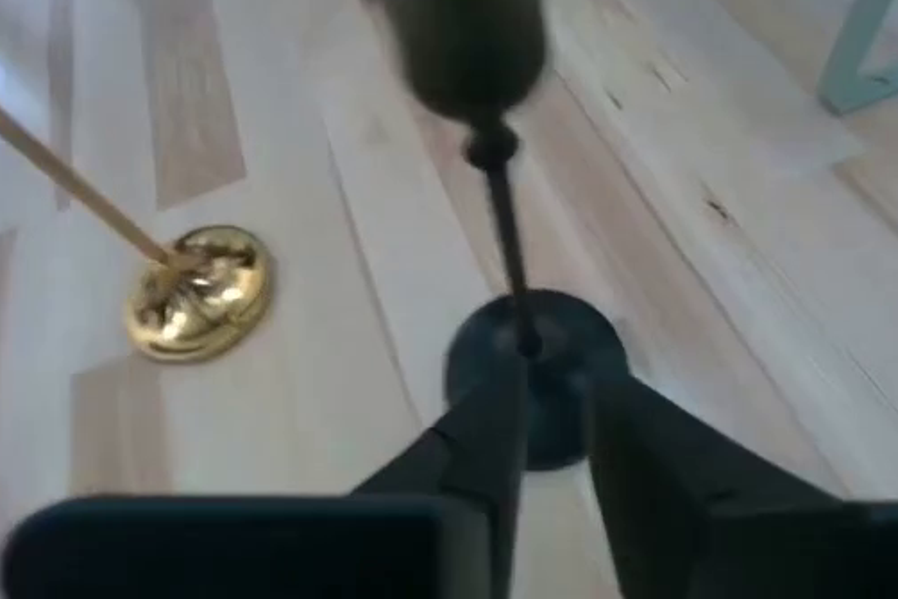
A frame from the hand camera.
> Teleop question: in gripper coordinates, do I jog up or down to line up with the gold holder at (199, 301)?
down
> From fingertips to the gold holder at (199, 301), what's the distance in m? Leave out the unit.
0.191
